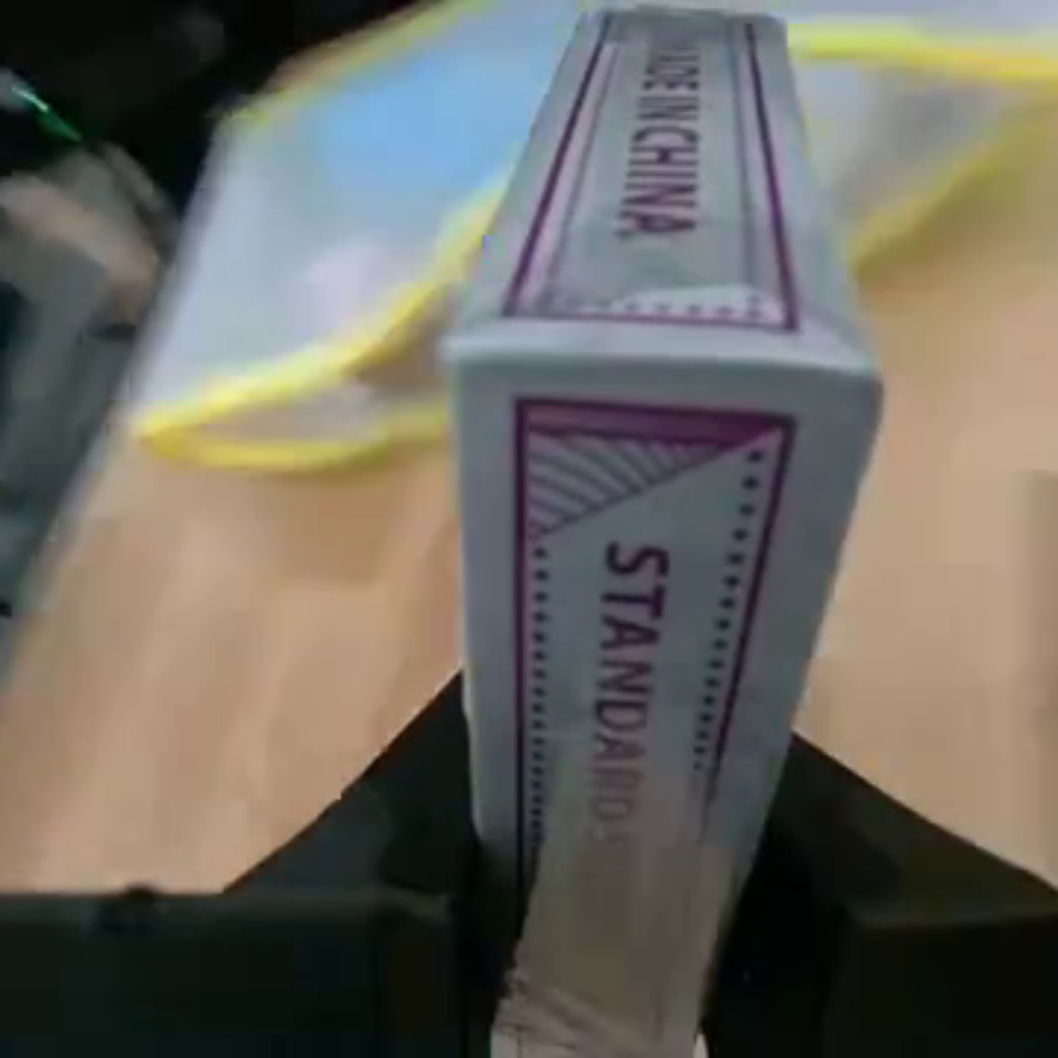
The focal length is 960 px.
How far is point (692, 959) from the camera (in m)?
0.075
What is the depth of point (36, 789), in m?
0.332
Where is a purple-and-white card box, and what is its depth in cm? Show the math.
Pixel: (650, 483)
Opposite edges: (461, 541), (851, 518)
Apparent size = √((851 − 461)² + (541 − 518)²) = 391 px
Real size ≈ 2.0 cm
Distance from the camera = focal length × real size / apparent size = 960 × 2.0 / 391 = 4.9 cm
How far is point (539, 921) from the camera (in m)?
0.073
